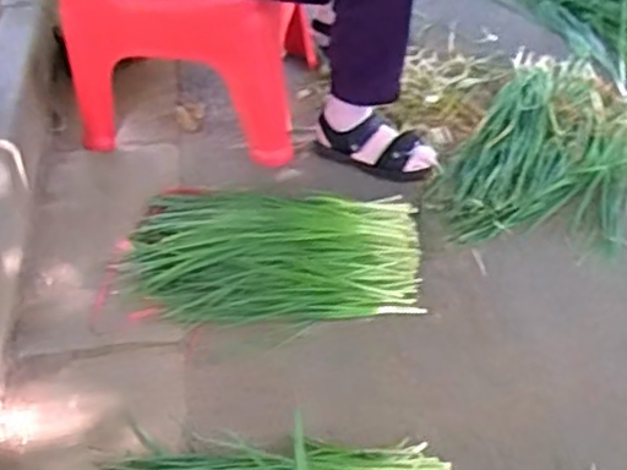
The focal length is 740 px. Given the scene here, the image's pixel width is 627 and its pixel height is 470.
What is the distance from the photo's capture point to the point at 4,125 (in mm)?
1364

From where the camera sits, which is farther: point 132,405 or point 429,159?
point 429,159

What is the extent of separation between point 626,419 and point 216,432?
21.57 inches

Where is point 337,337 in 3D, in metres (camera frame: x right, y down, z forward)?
(0.036, 0.153, 1.094)

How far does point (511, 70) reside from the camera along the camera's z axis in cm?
152.0

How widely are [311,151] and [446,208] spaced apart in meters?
0.28

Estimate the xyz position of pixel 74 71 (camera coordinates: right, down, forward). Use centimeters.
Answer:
(-48.0, -32.6, 151.4)

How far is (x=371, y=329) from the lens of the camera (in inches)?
43.37

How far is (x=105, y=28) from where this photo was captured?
4.607ft

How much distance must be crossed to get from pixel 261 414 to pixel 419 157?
1.856 ft

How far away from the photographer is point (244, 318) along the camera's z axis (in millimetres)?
1120

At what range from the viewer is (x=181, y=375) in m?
1.07

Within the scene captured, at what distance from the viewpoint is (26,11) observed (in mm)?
1649

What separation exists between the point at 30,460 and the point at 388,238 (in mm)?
600

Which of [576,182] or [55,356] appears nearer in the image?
[55,356]

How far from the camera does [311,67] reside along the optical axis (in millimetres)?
1594

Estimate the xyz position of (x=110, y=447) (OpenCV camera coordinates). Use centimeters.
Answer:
(-27.4, 28.8, 98.8)

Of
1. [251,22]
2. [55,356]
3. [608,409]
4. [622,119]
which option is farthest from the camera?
[622,119]

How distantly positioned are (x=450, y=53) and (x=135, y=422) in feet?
3.39

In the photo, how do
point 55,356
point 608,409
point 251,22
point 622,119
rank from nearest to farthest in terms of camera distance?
point 608,409 < point 55,356 < point 251,22 < point 622,119

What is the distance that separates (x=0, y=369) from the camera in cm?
107.8

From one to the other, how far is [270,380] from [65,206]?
1.802 ft
